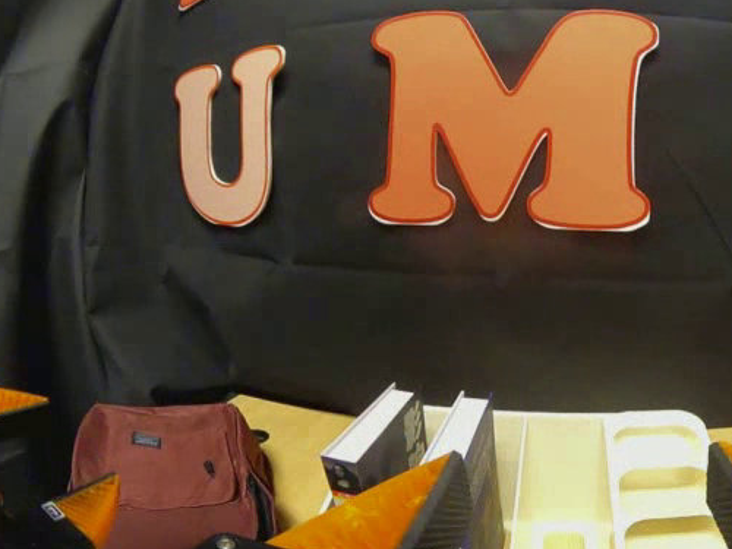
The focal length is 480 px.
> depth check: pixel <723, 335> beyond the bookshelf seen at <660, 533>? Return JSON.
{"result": true}
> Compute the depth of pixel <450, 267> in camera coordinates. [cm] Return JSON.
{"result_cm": 61.1}
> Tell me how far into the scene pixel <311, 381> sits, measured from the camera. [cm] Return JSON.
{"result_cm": 82.0}
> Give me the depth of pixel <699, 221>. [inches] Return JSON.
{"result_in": 17.5}
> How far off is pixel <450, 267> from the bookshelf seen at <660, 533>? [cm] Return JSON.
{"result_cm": 43.5}
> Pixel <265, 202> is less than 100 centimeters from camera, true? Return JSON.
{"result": true}
